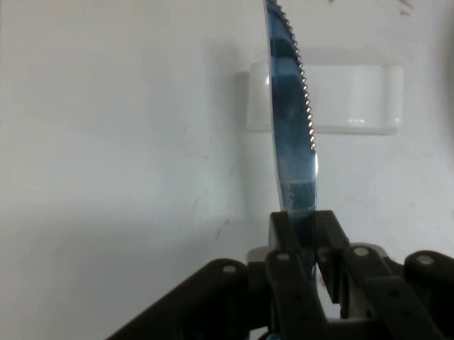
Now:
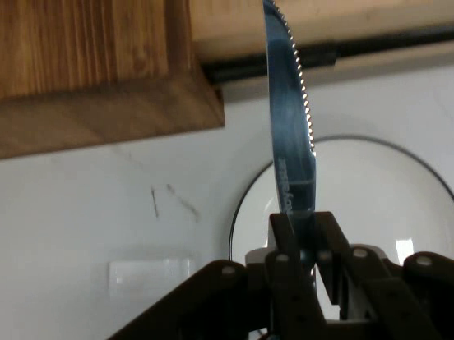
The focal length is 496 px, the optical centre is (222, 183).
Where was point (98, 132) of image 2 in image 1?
out of view
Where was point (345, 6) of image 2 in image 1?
out of view
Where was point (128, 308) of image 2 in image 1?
[272, 152]
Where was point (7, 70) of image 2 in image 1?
out of view
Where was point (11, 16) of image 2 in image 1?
out of view
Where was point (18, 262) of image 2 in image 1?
[79, 67]
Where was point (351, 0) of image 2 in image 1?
out of view
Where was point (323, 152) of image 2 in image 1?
out of view
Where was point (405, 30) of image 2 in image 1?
out of view
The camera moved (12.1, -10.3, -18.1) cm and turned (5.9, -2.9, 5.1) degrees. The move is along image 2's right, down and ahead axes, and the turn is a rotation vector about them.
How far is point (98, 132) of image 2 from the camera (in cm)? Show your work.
In image 1: out of view, so can't triangulate
Depth by eye ≈ 42.7 cm
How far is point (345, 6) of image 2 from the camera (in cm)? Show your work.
In image 1: out of view, so can't triangulate
Depth by eye ≈ 33.1 cm
